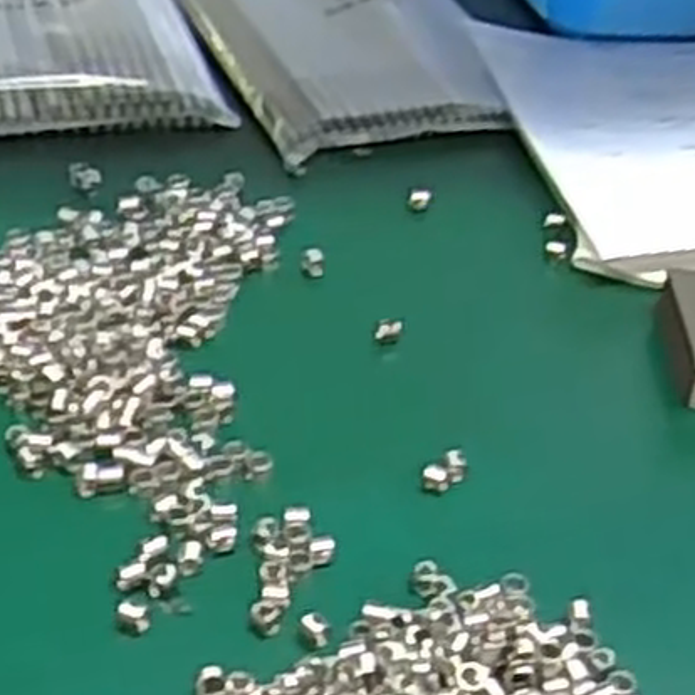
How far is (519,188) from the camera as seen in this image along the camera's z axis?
73.4cm

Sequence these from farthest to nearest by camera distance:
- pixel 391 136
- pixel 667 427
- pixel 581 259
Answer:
pixel 391 136 > pixel 581 259 > pixel 667 427

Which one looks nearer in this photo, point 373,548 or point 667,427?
point 373,548

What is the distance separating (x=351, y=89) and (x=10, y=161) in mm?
196

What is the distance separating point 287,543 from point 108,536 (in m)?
0.07

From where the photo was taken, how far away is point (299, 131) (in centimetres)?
74.1

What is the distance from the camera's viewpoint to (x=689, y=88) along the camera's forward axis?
32.98 inches

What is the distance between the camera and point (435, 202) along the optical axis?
71.2 centimetres

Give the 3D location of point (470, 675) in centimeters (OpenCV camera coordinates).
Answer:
(4.2, 11.2, 41.9)

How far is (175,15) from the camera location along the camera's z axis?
0.83 m

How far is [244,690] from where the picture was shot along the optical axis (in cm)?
40.7

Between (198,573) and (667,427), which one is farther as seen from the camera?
(667,427)

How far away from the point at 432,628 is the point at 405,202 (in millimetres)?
325

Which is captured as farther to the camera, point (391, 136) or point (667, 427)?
point (391, 136)

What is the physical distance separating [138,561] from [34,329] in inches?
5.84

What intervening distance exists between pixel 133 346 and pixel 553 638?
230mm

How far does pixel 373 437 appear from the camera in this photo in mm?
557

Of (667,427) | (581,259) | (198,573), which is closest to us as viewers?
(198,573)

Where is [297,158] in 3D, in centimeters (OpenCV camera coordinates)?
(-2.6, -10.3, 73.0)

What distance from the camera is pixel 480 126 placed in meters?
0.77

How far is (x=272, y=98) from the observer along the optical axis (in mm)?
764

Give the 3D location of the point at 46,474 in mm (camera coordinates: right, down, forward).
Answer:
(-118, 51, 509)

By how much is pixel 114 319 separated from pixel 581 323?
226 millimetres
